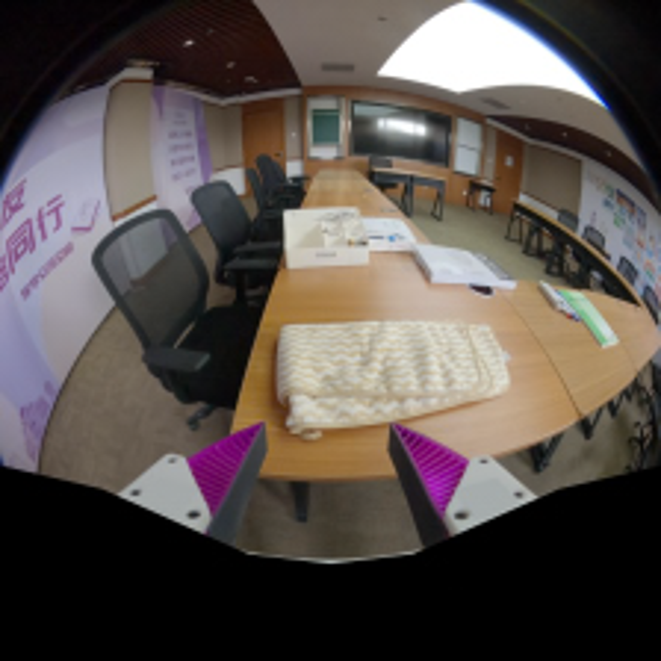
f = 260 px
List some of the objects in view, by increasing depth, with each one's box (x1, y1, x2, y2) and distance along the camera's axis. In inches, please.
folded cream striped towel: [277, 322, 511, 440], 13.7 in
white book: [413, 245, 516, 289], 24.9 in
white storage box: [283, 207, 369, 269], 25.4 in
black mesh office chair: [91, 210, 263, 428], 28.0 in
white book: [363, 218, 416, 251], 29.9 in
black mesh office chair: [192, 180, 283, 304], 39.1 in
black mesh office chair: [245, 168, 286, 242], 64.1 in
black mesh office chair: [257, 153, 304, 210], 88.7 in
black mesh office chair: [271, 159, 310, 201], 89.9 in
wooden door: [242, 100, 286, 171], 156.1 in
wooden door: [493, 130, 522, 215], 160.1 in
large black display screen: [351, 100, 451, 165], 161.2 in

